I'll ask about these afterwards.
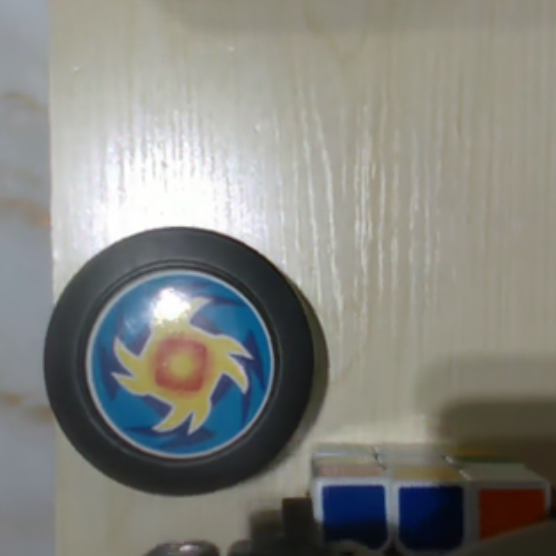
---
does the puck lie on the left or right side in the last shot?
left

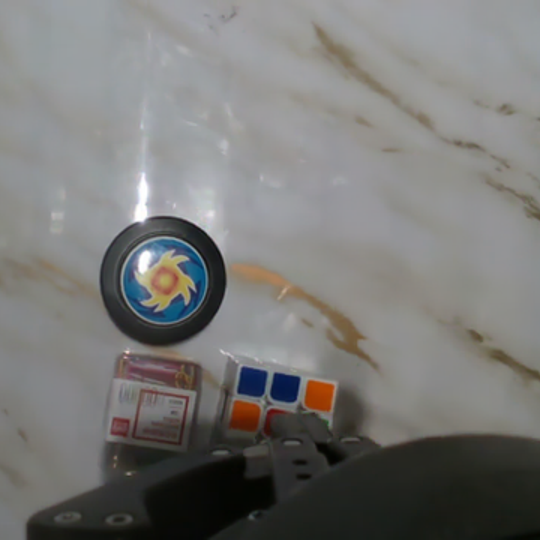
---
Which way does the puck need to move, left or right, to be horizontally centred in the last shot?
right

